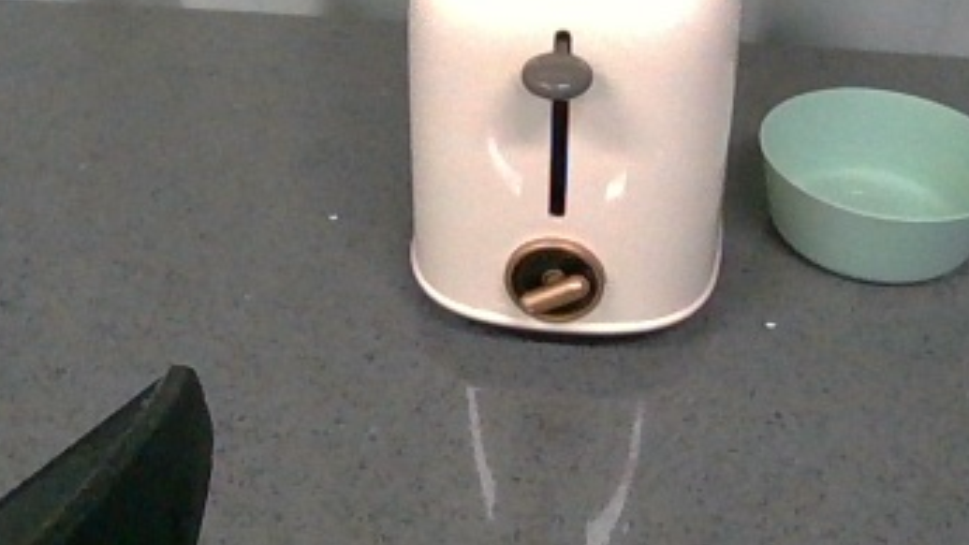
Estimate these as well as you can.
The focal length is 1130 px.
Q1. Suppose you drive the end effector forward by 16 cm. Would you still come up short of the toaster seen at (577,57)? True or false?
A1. True.

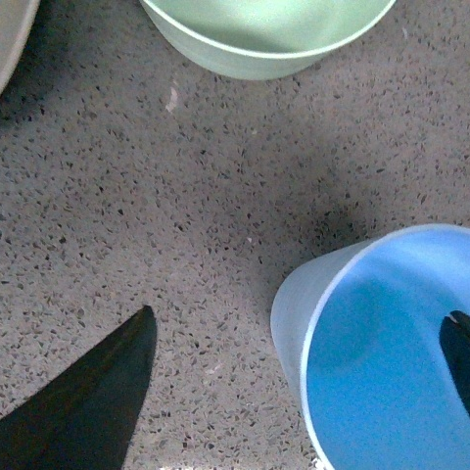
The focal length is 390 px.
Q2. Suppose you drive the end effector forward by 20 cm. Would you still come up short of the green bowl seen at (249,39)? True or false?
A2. False.

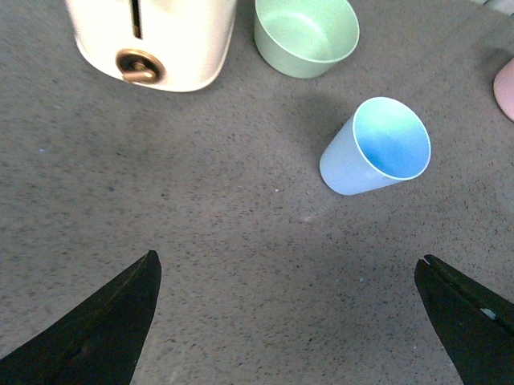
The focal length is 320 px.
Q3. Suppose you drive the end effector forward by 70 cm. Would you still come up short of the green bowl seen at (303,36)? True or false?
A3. False.

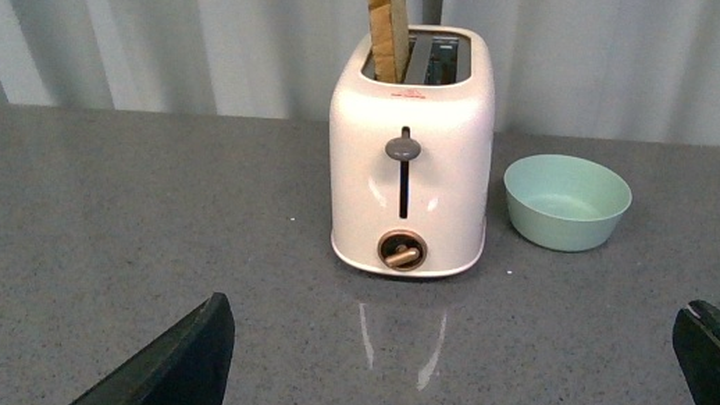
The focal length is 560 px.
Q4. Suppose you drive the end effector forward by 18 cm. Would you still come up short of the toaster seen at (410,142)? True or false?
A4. True.

